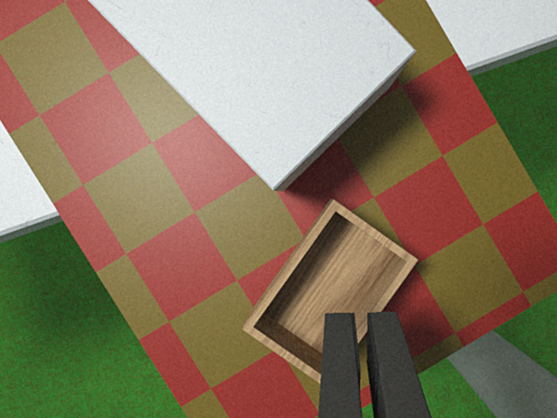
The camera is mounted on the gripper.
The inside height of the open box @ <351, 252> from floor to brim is 27 mm.
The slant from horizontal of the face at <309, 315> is 0 deg.
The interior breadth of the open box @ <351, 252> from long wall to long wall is 39 mm.
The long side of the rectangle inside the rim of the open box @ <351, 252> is 63 mm.
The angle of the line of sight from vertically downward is 5 deg.
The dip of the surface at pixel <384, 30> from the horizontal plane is 0 deg.
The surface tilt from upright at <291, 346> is 0 deg.
